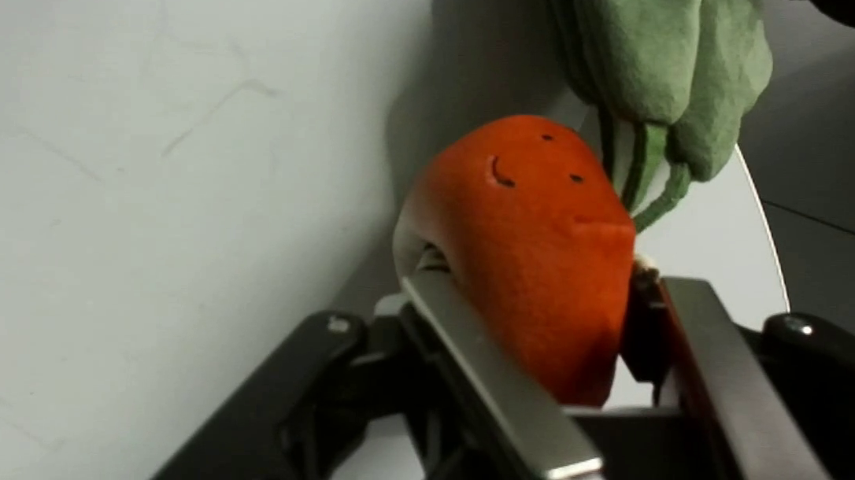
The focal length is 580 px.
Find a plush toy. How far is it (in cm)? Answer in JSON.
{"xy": [527, 244], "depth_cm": 12.4}
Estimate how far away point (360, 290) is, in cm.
21.0
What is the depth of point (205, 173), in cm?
18.5
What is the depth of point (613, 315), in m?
0.127
